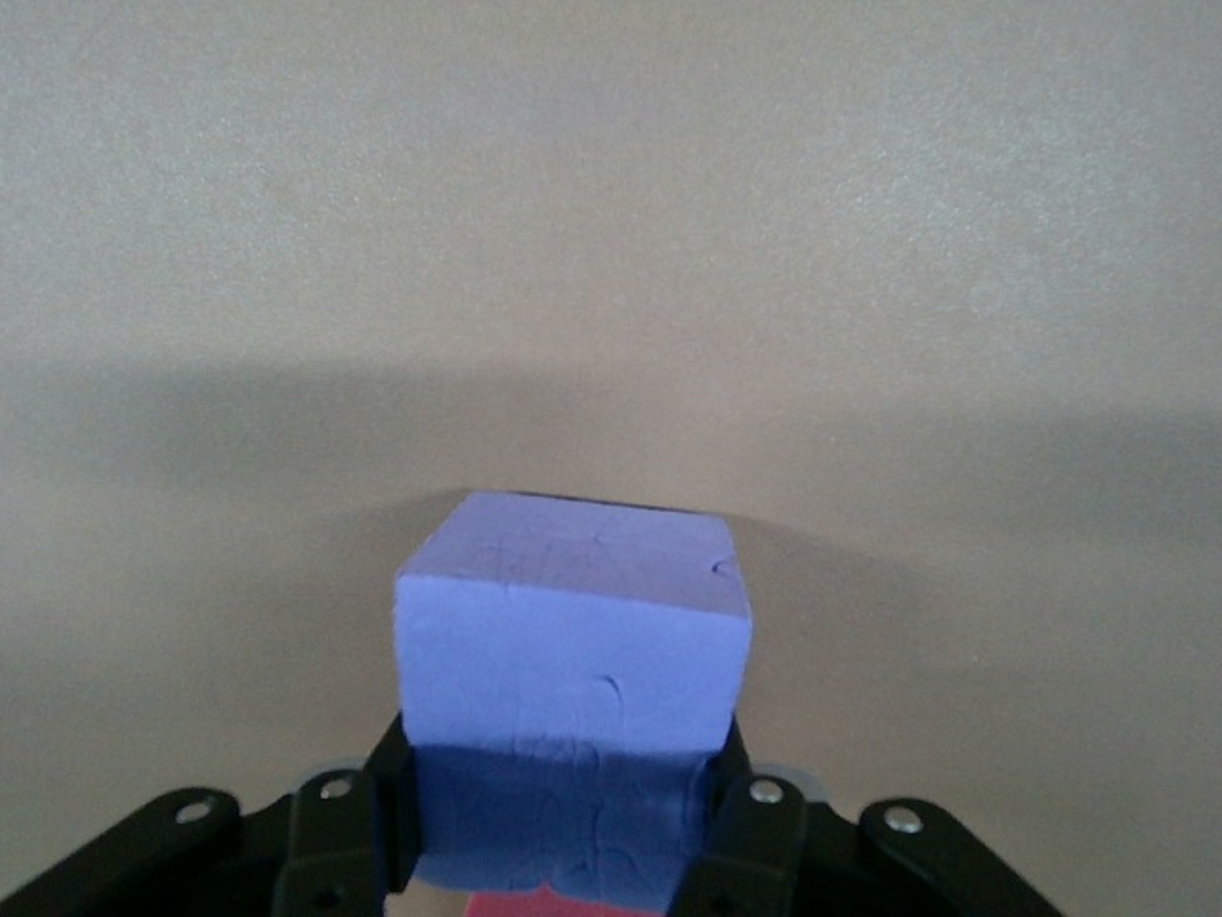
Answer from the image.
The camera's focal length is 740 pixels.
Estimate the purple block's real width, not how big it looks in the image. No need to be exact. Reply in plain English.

The purple block has a width of 6 cm.

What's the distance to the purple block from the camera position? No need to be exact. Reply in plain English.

Relative to the camera, the purple block sits at a depth of 12 cm.

